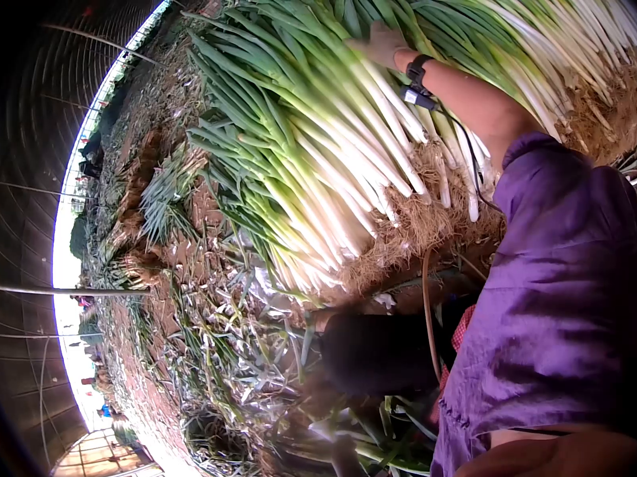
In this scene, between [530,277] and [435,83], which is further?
[435,83]

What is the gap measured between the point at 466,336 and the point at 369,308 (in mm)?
700

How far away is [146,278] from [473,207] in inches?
103.57

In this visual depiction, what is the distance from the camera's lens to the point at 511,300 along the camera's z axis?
166 mm

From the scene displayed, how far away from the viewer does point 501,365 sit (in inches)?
5.99

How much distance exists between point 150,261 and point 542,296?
271.7 cm

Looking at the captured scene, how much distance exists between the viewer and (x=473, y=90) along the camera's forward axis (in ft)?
0.770

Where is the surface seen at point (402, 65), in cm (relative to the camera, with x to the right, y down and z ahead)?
(13.4, -29.7, 32.2)

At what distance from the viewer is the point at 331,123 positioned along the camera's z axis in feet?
1.631

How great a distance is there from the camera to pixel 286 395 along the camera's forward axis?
3.842ft

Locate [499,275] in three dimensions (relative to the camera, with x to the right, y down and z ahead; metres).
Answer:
(0.162, 0.034, 0.174)

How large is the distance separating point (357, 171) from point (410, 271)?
1.682 ft

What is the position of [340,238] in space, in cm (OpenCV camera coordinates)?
(5.5, 0.1, 61.5)

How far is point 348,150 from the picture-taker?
0.535 meters

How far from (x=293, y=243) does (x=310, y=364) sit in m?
0.637

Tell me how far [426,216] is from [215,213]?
1509mm

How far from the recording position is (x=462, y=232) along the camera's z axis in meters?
0.642

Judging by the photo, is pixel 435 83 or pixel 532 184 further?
pixel 435 83

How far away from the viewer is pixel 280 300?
118.4 centimetres

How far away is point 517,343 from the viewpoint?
0.144 m
